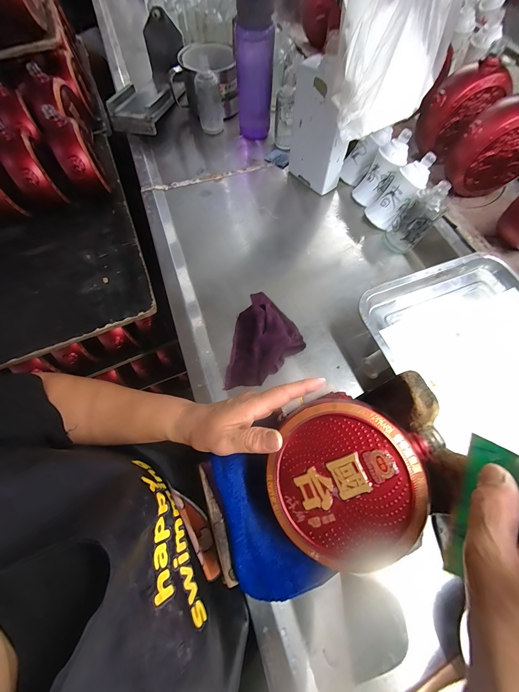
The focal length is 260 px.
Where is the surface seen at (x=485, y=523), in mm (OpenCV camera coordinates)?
(135, 106, 157)

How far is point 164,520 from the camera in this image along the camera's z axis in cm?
22.9

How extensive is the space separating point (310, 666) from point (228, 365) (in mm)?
334

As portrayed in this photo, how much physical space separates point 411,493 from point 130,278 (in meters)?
0.548

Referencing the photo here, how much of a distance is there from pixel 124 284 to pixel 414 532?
562mm

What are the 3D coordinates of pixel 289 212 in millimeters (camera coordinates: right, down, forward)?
(66, -293, 577)

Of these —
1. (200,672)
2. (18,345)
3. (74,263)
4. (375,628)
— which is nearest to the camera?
(200,672)

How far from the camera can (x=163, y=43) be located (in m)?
0.639

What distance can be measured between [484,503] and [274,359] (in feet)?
0.827

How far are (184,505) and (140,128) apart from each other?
76.3 centimetres

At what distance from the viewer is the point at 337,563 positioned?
0.212m

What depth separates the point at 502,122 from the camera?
397 millimetres

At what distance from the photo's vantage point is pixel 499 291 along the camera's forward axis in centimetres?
38.7

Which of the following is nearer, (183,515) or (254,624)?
(254,624)

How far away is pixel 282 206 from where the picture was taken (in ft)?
1.870

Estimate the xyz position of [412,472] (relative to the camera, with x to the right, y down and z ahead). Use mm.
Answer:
(122, 101, 210)

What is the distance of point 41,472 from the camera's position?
0.193 meters

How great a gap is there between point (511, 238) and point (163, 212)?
616 mm

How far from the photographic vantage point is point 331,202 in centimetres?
56.3

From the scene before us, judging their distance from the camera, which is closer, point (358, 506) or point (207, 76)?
point (358, 506)

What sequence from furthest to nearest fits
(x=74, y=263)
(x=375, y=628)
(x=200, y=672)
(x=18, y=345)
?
1. (x=74, y=263)
2. (x=18, y=345)
3. (x=375, y=628)
4. (x=200, y=672)

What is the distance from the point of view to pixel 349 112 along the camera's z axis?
0.327 meters
